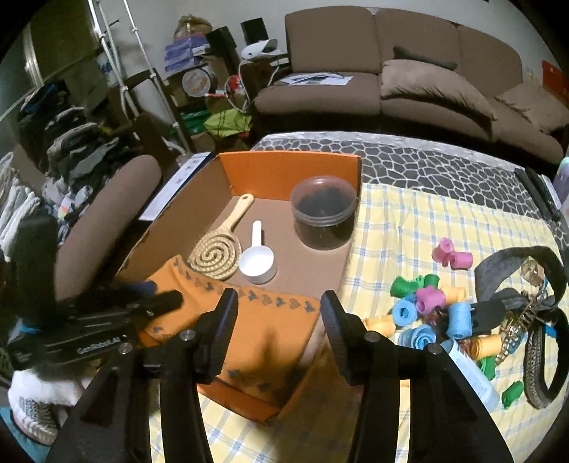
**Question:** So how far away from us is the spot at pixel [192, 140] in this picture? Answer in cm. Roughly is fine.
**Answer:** Looking through the camera, the spot at pixel [192, 140] is about 132 centimeters away.

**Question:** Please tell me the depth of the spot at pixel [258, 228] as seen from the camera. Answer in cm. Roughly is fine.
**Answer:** The z-distance from the camera to the spot at pixel [258, 228] is 31 centimeters.

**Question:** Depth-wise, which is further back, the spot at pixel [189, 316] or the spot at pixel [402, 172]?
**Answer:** Between the spot at pixel [189, 316] and the spot at pixel [402, 172], the more distant from the lens is the spot at pixel [402, 172].

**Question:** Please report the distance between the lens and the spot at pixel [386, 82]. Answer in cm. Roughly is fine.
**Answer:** From where the picture was taken, the spot at pixel [386, 82] is about 66 centimeters away.

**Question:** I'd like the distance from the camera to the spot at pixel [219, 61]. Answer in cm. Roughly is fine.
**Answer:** The camera is separated from the spot at pixel [219, 61] by 120 centimeters.

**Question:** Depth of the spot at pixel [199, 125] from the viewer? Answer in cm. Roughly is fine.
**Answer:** The camera depth at the spot at pixel [199, 125] is 134 centimeters.

